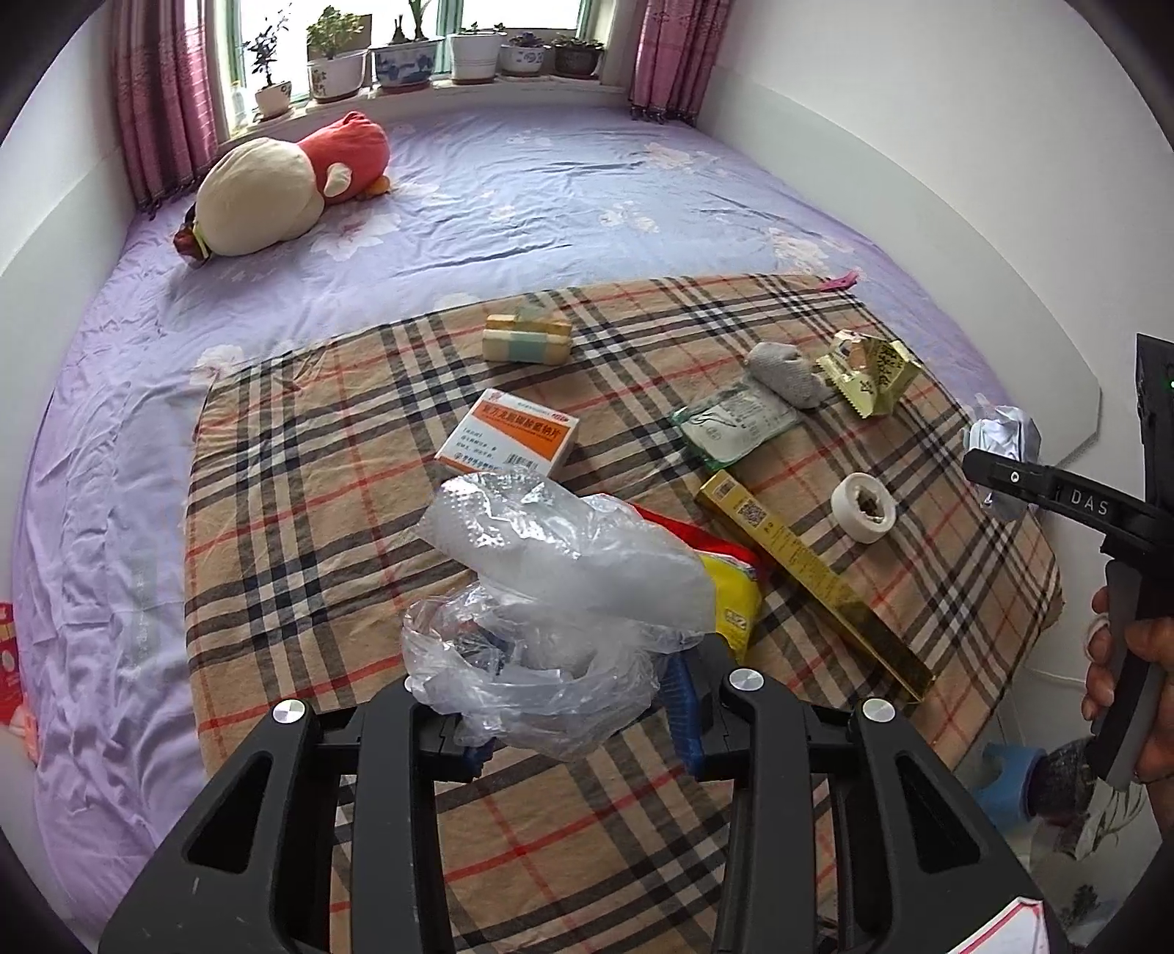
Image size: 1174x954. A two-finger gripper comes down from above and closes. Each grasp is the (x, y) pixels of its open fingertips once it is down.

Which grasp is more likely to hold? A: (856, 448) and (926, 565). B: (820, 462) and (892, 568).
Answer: B

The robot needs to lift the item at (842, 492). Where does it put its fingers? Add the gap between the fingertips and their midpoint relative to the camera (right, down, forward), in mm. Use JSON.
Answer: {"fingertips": [[828, 470], [892, 550]], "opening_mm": 60, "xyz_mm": [155, 15, 219]}

